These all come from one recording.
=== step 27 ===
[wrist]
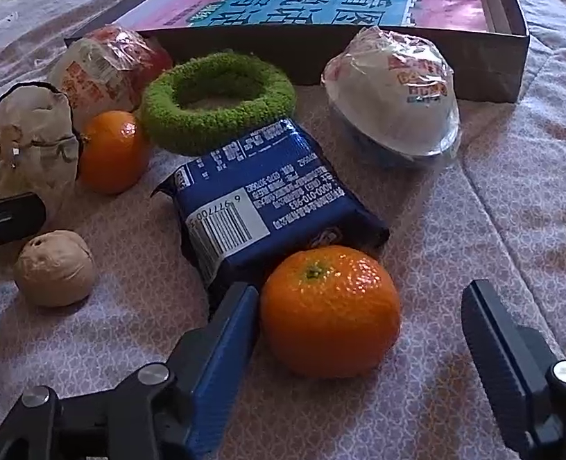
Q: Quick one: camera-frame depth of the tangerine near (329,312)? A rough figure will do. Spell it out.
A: four inches
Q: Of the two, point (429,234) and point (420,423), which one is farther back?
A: point (429,234)
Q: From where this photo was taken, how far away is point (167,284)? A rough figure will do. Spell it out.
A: six inches
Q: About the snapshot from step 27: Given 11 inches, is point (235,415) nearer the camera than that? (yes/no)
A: yes
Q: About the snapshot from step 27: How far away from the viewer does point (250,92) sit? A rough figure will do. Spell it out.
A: eight inches
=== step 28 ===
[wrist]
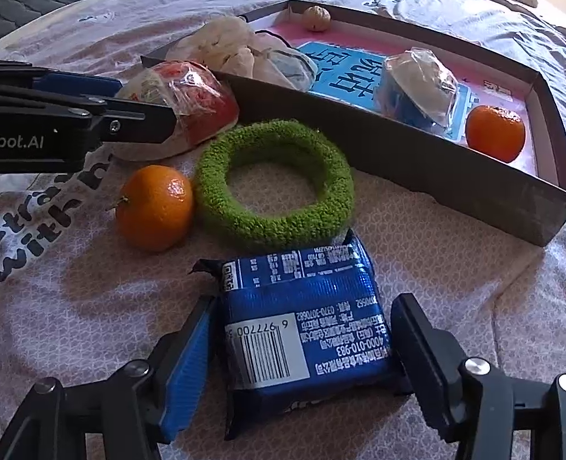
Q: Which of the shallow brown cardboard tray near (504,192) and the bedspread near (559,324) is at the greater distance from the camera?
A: the shallow brown cardboard tray
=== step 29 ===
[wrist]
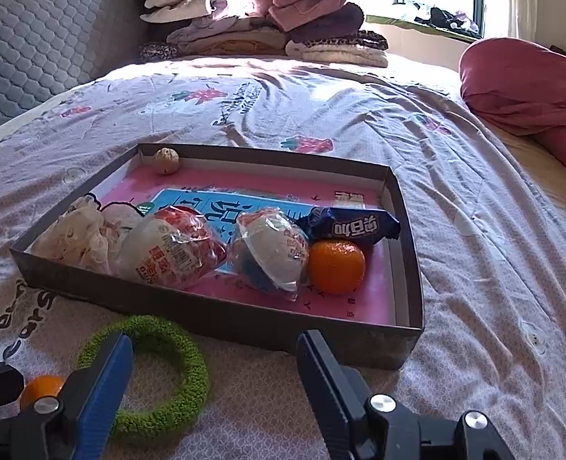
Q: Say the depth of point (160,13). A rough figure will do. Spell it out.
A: forty-two inches
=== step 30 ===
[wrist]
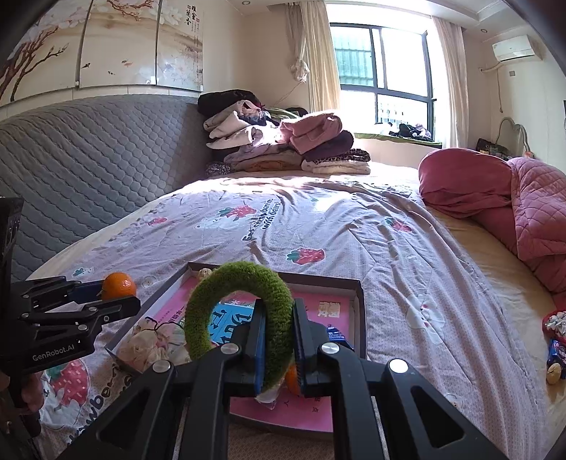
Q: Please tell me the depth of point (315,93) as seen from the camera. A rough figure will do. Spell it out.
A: eighty-eight inches
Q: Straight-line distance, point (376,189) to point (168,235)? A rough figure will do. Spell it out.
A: twenty-nine inches
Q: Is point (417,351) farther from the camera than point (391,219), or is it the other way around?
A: point (391,219)
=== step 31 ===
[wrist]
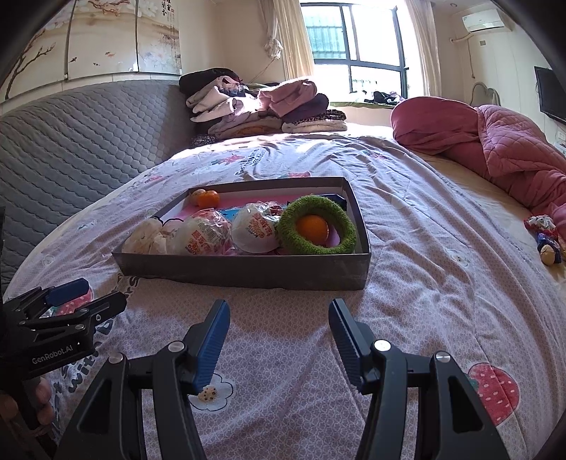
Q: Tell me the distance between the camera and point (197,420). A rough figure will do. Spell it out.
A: four inches
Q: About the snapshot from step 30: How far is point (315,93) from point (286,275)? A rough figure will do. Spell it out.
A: one hundred inches
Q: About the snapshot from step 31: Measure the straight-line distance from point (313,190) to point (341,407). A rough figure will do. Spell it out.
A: thirteen inches
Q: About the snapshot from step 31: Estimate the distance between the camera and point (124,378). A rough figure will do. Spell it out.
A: two inches
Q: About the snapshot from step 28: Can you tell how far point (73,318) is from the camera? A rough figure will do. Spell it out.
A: five inches
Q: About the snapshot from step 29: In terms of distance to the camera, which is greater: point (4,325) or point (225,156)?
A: point (225,156)
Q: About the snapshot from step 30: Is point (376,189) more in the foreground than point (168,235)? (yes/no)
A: no
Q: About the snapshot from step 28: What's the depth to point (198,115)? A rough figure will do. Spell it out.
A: six inches
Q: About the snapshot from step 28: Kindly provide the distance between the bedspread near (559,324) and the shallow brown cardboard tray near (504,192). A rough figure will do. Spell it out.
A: three inches
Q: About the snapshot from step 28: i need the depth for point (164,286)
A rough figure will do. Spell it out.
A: five inches
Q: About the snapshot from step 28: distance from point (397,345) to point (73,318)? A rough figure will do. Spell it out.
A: five inches
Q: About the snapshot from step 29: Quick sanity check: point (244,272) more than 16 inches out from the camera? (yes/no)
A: no
